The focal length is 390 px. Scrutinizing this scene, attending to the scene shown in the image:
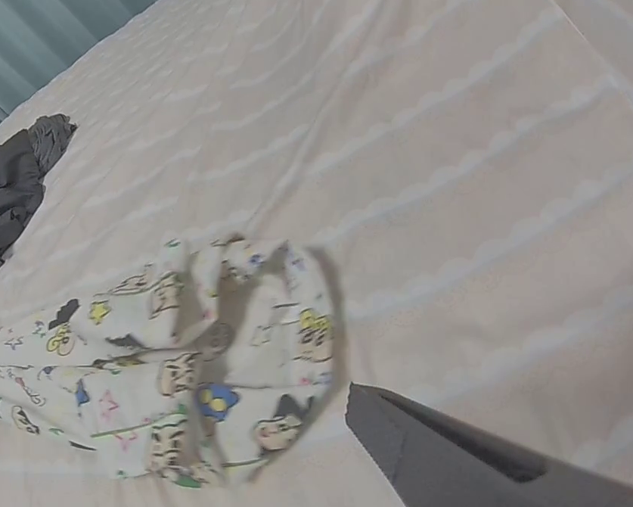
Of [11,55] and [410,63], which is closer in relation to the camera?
[410,63]

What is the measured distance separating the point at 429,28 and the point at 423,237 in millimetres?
224

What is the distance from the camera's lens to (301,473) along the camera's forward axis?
0.865 ft

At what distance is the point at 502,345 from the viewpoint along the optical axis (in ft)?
0.875

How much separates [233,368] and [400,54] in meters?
0.341

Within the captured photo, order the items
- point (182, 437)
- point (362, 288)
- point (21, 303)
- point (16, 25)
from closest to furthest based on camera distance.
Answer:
point (182, 437)
point (362, 288)
point (21, 303)
point (16, 25)

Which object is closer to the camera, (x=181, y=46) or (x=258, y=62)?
(x=258, y=62)

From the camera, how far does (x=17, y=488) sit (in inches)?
11.99

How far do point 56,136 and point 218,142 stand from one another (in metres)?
0.499

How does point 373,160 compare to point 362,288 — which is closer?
point 362,288

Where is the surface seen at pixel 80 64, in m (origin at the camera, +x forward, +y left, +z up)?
(1.060, 0.764, 0.649)

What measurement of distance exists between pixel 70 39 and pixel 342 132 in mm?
1531

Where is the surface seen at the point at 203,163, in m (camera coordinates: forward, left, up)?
(0.473, 0.137, 0.113)

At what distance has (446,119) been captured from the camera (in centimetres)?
36.2

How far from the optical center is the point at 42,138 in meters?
0.679

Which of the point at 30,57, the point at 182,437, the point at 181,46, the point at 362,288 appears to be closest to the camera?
the point at 182,437

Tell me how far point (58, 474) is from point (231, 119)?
468 millimetres

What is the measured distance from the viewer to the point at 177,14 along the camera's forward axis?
0.881 metres

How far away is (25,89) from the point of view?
131.4 cm

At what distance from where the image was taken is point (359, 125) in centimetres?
39.6

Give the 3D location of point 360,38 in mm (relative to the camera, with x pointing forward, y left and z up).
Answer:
(414, -62, 232)

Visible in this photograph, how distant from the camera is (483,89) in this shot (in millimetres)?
355

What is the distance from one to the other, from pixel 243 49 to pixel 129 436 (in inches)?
22.35
